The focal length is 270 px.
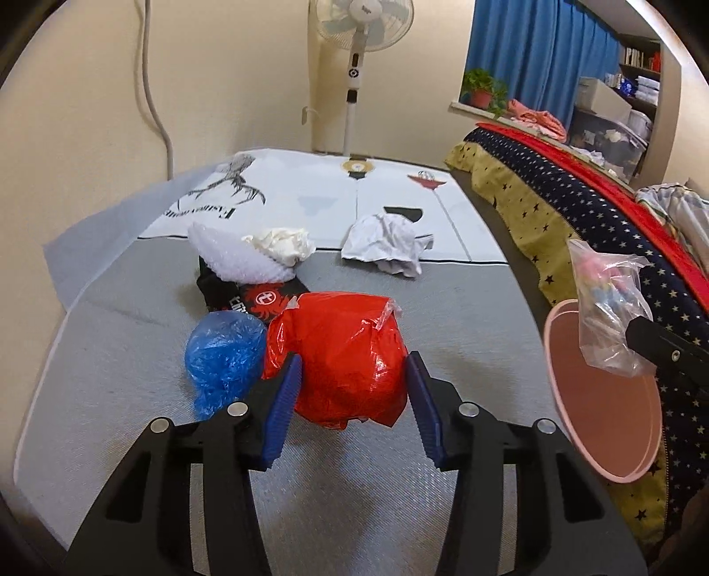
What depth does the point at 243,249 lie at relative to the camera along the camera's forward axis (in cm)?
19.1

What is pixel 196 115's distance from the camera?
1.088 feet

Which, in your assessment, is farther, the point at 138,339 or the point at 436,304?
the point at 436,304

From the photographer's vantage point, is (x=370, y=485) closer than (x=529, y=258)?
Yes

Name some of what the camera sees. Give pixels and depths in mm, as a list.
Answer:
- crumpled red plastic bag [341, 355]: 115 mm
- standing fan [355, 67]: 929 mm
- star-patterned cover [554, 200]: 444 mm
- black printed packet [239, 297]: 212 mm
- cream tissue wad [282, 246]: 235 mm
- crumpled blue plastic bag [222, 355]: 140 mm

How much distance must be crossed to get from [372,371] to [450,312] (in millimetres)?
147

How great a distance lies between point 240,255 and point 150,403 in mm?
128

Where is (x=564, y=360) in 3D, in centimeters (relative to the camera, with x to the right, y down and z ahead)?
(31.5, 10.6, 31.0)

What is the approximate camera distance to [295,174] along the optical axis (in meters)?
0.433

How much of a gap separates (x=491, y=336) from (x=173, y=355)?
0.858 feet

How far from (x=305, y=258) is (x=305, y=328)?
0.368 feet

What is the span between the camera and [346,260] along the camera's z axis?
0.275 metres

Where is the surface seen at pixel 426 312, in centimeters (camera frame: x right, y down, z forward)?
(6.2, 2.0, 23.2)

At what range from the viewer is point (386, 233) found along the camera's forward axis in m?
0.278

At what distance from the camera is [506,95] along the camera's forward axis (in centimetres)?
129.0

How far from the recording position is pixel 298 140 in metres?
1.061

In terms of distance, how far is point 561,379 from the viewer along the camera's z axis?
0.324 metres

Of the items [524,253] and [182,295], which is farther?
[524,253]
